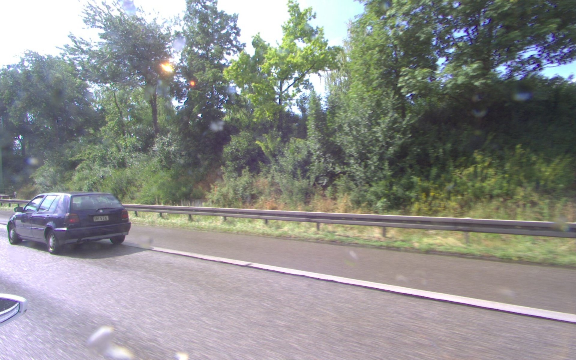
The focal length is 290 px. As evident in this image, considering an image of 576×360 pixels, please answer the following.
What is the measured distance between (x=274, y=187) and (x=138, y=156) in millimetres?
16177

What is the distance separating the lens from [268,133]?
17.5 m

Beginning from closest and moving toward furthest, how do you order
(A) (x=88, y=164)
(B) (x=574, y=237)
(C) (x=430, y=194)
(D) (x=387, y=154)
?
(B) (x=574, y=237) < (C) (x=430, y=194) < (D) (x=387, y=154) < (A) (x=88, y=164)

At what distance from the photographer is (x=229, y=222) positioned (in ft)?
36.9

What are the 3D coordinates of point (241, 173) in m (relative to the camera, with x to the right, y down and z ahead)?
(-2.61, -0.65, 16.56)

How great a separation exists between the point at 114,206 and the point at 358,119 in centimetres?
949

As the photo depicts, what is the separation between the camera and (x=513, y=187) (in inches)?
380

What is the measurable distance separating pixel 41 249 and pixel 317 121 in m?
10.7

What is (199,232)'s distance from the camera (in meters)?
10.4

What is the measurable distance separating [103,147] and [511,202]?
3188 centimetres

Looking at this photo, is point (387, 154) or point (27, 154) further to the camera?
point (27, 154)

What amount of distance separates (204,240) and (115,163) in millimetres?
20290

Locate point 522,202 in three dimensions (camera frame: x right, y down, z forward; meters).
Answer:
(7.48, 0.50, 9.41)

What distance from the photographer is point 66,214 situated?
675 centimetres

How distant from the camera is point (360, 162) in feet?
41.7

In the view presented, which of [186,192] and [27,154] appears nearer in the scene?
[186,192]

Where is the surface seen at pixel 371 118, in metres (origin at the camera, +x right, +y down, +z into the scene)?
(3.39, -2.61, 11.95)

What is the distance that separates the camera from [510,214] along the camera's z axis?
928cm

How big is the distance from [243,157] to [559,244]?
13.4m

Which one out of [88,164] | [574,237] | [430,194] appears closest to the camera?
[574,237]

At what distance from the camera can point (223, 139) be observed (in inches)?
817

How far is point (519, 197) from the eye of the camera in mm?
9434

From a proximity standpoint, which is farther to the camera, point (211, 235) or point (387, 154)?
point (387, 154)
